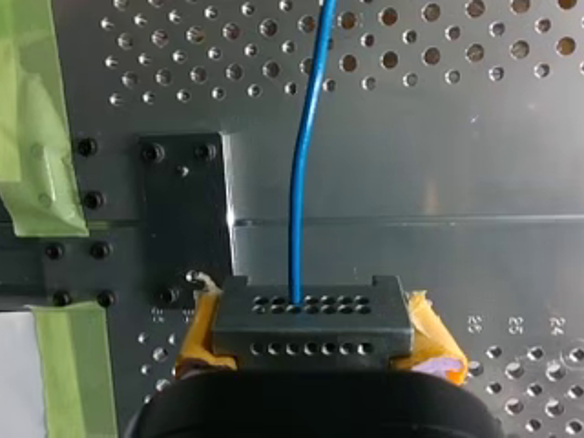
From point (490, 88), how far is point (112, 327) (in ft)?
0.824

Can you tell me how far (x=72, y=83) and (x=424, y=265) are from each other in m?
0.219

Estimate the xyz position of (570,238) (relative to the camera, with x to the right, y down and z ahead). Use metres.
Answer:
(0.135, 0.009, 0.266)

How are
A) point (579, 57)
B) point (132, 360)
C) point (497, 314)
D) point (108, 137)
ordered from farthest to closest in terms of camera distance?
point (132, 360)
point (108, 137)
point (497, 314)
point (579, 57)

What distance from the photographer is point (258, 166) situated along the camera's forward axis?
0.973 ft

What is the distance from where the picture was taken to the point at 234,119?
11.61 inches

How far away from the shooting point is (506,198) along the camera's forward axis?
0.270 m

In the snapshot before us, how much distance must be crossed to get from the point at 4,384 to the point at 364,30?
1.027 feet

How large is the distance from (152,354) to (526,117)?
0.245 meters

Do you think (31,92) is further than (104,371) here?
No

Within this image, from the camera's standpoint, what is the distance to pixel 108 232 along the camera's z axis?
32.5 centimetres

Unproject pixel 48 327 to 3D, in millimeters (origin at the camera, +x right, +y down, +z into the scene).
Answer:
(-152, 68, 345)

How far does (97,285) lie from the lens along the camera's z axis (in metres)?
0.332

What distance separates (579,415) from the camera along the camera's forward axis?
27.9cm

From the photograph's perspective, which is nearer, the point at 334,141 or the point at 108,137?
the point at 334,141

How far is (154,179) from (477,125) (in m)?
0.173

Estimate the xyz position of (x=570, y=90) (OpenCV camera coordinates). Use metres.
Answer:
(0.129, -0.060, 0.256)

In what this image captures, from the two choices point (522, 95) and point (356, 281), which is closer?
point (522, 95)

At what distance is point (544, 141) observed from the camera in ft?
0.859

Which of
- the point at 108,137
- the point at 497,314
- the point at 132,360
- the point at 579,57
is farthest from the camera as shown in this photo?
the point at 132,360

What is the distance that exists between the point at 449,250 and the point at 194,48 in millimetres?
170

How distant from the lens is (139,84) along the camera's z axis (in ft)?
0.998

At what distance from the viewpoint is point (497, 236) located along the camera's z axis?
0.899 feet
